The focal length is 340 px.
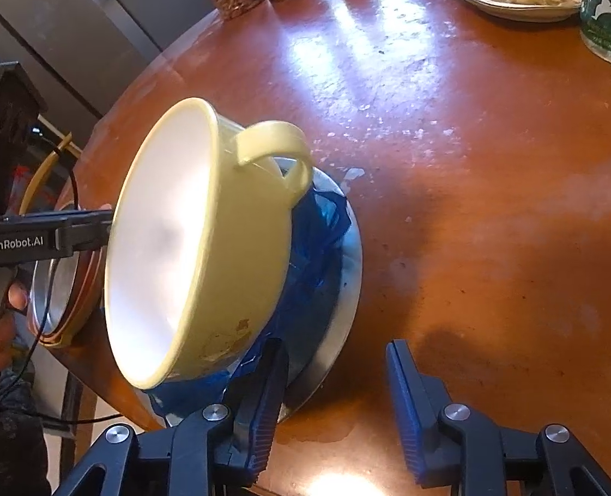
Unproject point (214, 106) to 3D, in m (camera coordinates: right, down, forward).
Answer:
(-0.105, -0.157, 0.344)

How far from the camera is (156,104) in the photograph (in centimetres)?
45.7

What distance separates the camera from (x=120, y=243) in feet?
0.52

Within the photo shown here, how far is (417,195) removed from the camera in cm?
17.7

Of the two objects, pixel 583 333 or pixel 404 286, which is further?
pixel 404 286

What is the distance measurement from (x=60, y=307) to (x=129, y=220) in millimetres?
228

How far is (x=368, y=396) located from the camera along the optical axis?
0.463ft

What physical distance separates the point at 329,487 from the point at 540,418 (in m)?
0.10

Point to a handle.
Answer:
[272,139]

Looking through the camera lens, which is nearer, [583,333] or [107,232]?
[583,333]

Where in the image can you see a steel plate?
[346,291]

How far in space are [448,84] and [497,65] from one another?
0.152 ft

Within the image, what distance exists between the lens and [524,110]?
0.17 metres

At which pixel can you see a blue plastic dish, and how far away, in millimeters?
(316, 237), 129 millimeters

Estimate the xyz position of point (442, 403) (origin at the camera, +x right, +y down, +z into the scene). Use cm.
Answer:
(3.6, 4.2, 7.8)

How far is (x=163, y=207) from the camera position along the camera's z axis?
0.15 meters

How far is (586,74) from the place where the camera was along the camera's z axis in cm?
15.7

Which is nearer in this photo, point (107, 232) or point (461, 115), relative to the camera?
point (107, 232)

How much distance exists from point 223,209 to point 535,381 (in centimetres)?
13.7

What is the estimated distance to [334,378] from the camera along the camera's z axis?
5.99 inches
